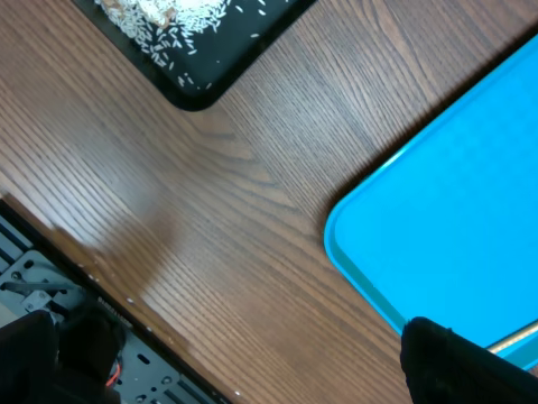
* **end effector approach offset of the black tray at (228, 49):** 25.7cm
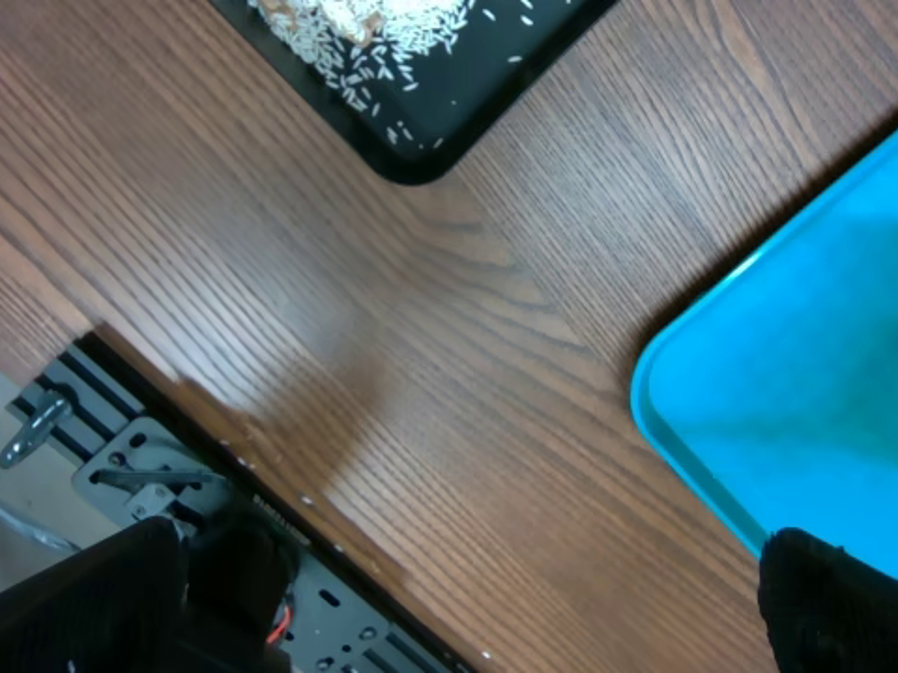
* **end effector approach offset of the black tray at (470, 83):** 25.6cm
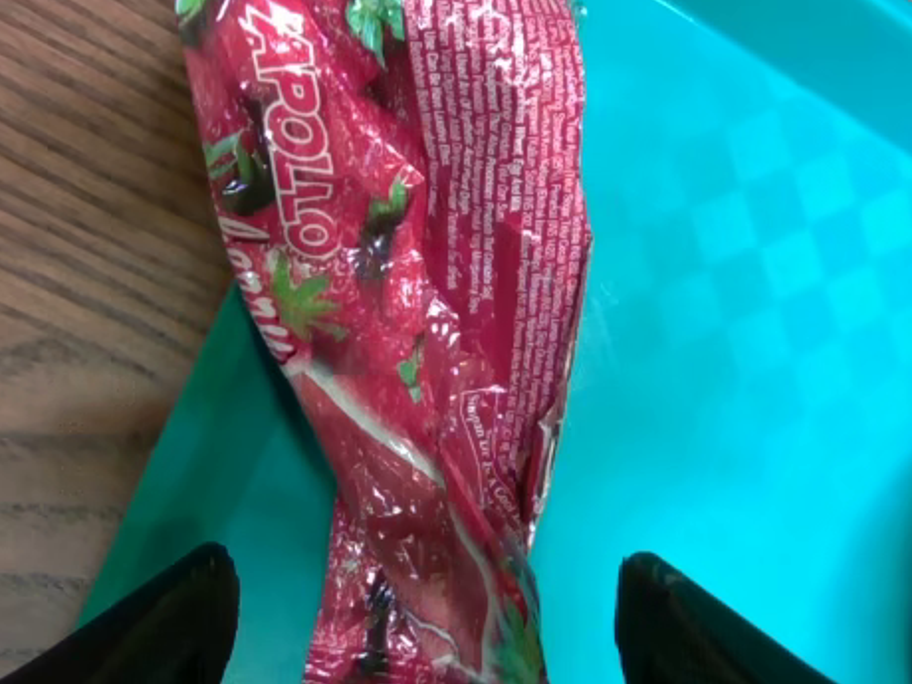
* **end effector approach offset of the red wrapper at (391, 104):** 2.6cm
